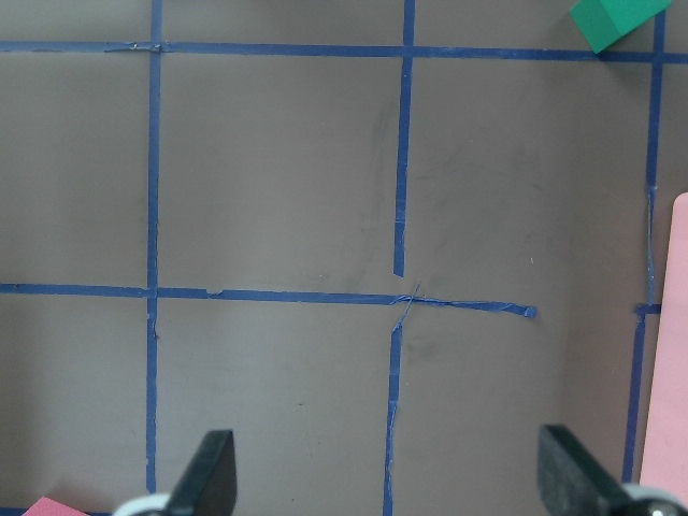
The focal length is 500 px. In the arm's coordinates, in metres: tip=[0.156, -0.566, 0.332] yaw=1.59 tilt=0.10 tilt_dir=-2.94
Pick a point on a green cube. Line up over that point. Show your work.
Green cube: pixel (603, 20)
Spot straight below the gripper: (368, 315)
Error right in the picture ≈ 0.209 m
Error up in the picture ≈ 0.258 m
Picture right, in the arm's axes = (cos(yaw), sin(yaw)) = (cos(1.59), sin(1.59)) = (-0.019, 1.000)
Picture up, in the arm's axes = (-sin(yaw), cos(yaw)) = (-1.000, -0.019)
Move = error right × picture right + error up × picture up = 0.209 × (-0.019, 1.000) + 0.258 × (-1.000, -0.019) = (-0.262, 0.204) m
Goal = tip + move = (0.156, -0.566) + (-0.262, 0.204) = (-0.106, -0.362) m
Length of the move = √((-0.262)² + 0.204²) = 0.332 m
Lined up to begin with (within 0.02 m)? 0.332 ≥ 0.02, so no
